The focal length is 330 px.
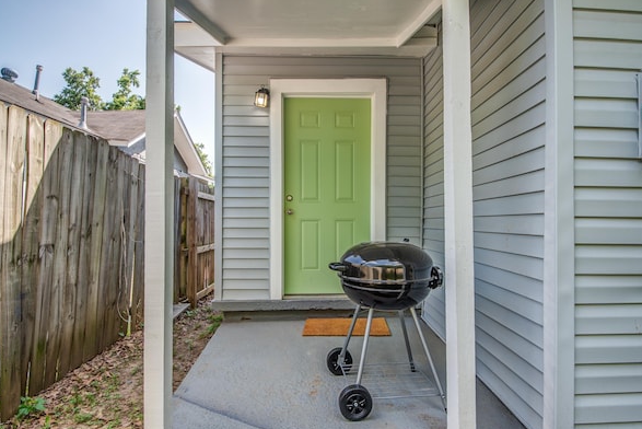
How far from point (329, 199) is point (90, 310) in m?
2.12

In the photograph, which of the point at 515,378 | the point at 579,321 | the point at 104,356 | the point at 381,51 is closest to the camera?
the point at 579,321

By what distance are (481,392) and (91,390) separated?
2.36 meters

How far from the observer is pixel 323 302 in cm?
316

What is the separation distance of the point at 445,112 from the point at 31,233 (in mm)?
2291

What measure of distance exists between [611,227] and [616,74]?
67 centimetres

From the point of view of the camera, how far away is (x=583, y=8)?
1.47m

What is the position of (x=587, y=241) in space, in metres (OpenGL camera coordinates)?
(1.16, -0.12, -1.43)

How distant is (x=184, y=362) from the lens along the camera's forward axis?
256 cm

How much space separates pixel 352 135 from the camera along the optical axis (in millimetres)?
3299

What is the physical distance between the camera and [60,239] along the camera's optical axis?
210 cm

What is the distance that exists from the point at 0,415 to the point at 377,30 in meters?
3.36

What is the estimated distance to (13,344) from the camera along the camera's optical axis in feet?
5.77

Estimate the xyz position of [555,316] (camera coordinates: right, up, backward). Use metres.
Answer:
(1.01, -0.44, -1.40)

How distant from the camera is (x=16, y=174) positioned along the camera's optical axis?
1.78 m

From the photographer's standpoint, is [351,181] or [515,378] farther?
[351,181]

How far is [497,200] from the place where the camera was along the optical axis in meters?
1.94

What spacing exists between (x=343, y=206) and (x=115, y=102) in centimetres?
2067

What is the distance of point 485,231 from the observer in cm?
210

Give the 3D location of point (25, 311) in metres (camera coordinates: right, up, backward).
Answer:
(-1.61, -0.53, -1.83)

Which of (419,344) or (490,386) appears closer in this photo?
(490,386)

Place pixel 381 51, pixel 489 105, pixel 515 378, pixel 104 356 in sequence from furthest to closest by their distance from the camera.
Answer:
pixel 381 51 > pixel 104 356 > pixel 489 105 > pixel 515 378

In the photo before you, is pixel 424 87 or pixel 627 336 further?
pixel 424 87
